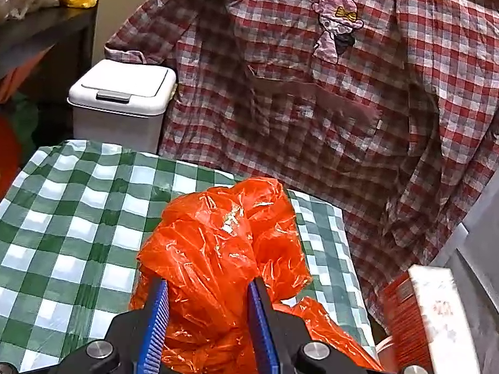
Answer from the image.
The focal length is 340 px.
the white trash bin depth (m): 0.584
